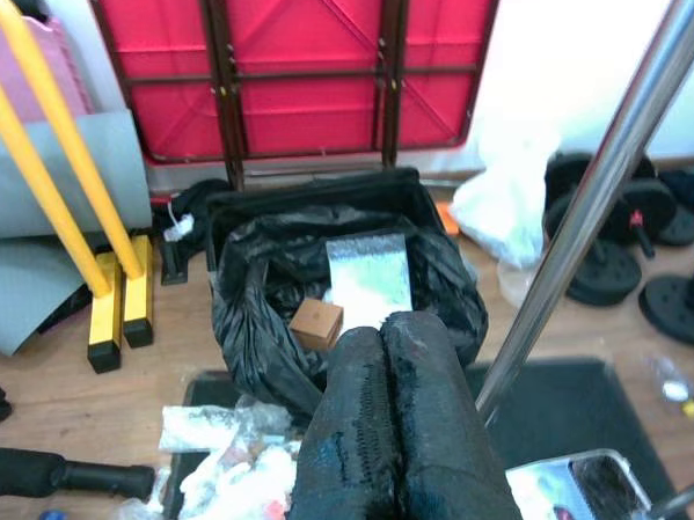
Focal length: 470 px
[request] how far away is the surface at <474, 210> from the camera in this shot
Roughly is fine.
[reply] Its depth is about 117 centimeters.
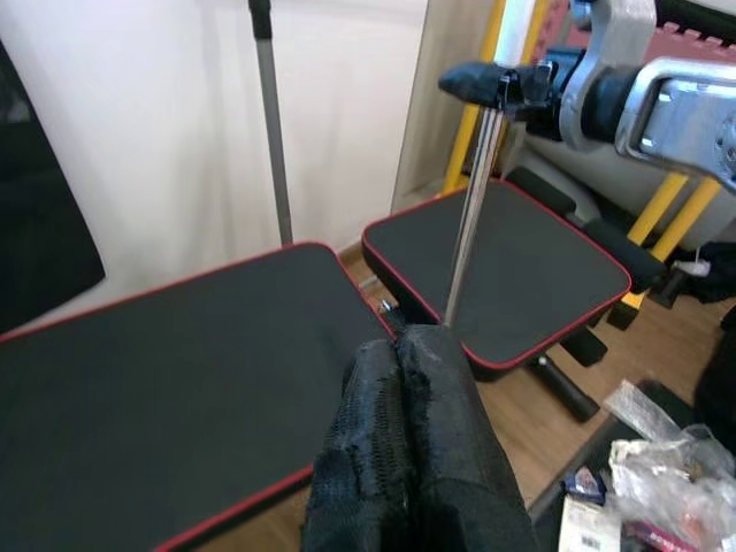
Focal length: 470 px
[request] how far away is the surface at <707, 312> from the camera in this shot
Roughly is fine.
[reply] Its depth is about 128 centimeters.
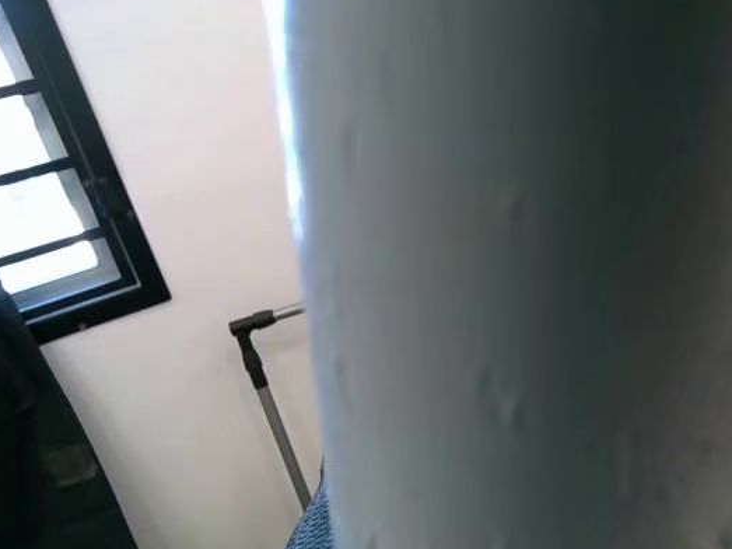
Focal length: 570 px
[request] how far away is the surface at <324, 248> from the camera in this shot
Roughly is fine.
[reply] Its depth is about 7 centimeters.
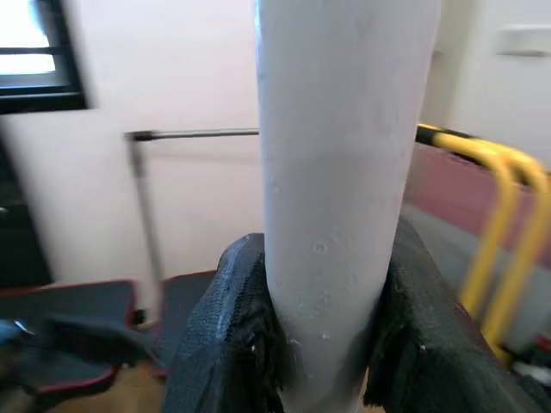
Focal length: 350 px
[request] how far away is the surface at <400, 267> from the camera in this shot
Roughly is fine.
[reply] Its depth is about 7 centimeters.
